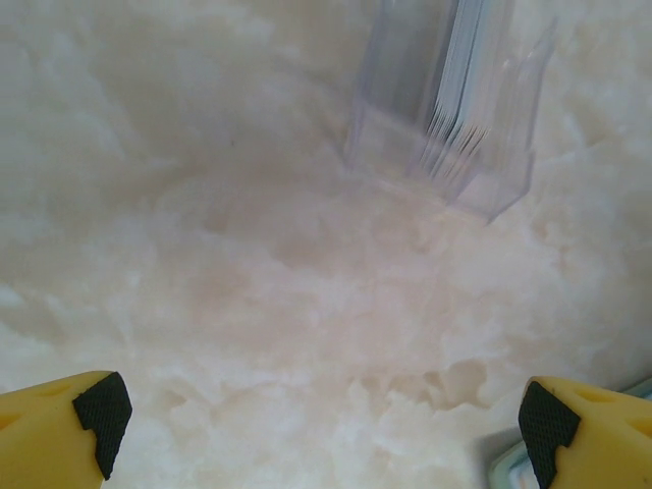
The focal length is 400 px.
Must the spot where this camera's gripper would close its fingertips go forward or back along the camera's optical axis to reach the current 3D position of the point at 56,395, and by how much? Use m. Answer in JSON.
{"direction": "back", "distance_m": 0.017}

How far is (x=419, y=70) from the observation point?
9.16 inches

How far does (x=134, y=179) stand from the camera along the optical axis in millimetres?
183

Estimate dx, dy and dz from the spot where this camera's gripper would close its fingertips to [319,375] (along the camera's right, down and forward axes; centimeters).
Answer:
(-0.1, 2.9, 10.5)

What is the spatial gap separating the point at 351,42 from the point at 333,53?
1.4cm

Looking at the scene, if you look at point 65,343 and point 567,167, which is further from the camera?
point 567,167

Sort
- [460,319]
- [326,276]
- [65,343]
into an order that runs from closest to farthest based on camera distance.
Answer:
[65,343]
[326,276]
[460,319]

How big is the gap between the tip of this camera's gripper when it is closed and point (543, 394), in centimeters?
4.8

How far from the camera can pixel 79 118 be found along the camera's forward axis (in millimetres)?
178

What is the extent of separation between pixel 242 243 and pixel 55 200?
0.083 m

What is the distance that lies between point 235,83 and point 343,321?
13.2cm

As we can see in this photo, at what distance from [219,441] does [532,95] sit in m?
0.272

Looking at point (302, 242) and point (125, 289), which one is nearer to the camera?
point (125, 289)

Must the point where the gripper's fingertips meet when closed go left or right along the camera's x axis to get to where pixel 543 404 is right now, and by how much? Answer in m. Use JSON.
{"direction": "right", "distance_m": 0.047}

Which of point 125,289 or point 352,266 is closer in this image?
point 125,289

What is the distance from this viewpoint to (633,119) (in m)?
0.281

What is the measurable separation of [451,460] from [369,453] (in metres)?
0.049

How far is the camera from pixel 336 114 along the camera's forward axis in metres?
0.215

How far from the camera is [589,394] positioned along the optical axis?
0.080m

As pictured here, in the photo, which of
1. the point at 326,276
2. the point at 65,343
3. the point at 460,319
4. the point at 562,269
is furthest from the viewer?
the point at 562,269

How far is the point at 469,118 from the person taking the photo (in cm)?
15.4

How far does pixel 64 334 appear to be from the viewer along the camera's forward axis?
0.553ft

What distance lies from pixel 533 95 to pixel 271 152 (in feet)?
0.585

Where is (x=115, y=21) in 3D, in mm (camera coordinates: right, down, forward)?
(-96, -106, 187)

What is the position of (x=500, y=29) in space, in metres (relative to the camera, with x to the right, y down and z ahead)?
(0.076, -0.091, 0.166)

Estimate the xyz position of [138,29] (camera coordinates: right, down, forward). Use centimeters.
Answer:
(-8.7, -10.4, 18.9)

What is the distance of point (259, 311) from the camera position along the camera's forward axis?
19.3cm
